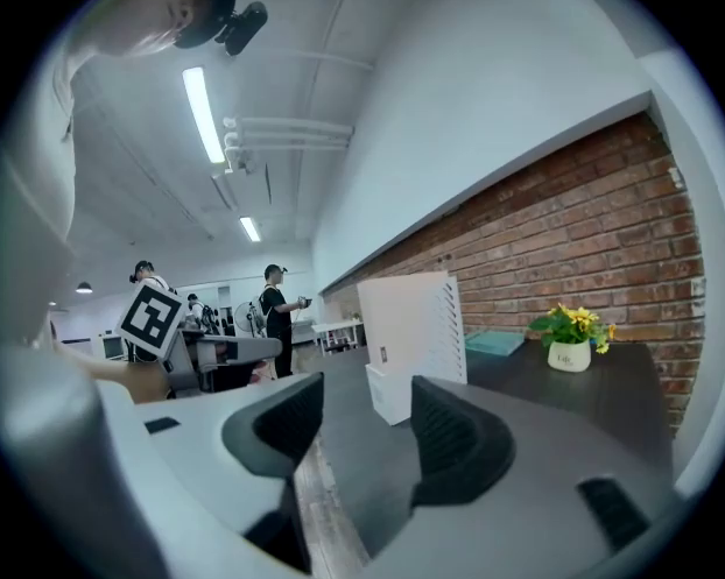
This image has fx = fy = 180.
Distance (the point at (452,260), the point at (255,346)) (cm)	97.9
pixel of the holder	(417,333)
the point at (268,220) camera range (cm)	381.4
